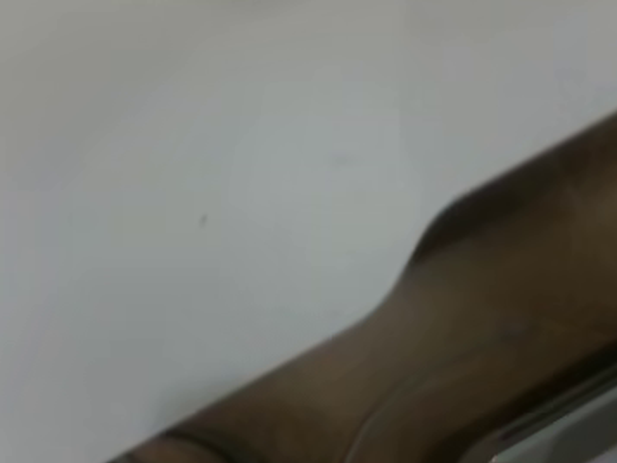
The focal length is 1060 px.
Depth estimate for the table at (x=125, y=171), please. (in centimetres) Leave out the unit.
43.0
What's the z-distance of the point at (x=215, y=272) from the camera, in centimetres? Leave out the unit.
42.6
Ranking the point at (x=215, y=194) and the point at (x=431, y=424) by distance from the camera, which comes out farther?
point at (x=431, y=424)
Estimate how far from the lens the point at (x=341, y=375) is. (in centimetres) Leave out the unit.
128.0
Give the depth of the point at (x=59, y=68) relative to the camera. (in centimetres) Leave out the unit.
43.4
